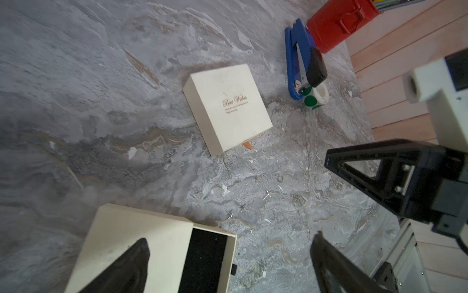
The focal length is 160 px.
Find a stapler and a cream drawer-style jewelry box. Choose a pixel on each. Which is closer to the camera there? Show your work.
Stapler: at (304, 60), depth ≈ 30.0 cm
Cream drawer-style jewelry box: at (221, 94), depth ≈ 19.9 cm
Depths: 19.9 < 30.0
Answer: cream drawer-style jewelry box
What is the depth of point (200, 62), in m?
0.233
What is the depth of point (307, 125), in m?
0.330
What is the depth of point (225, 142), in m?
0.189
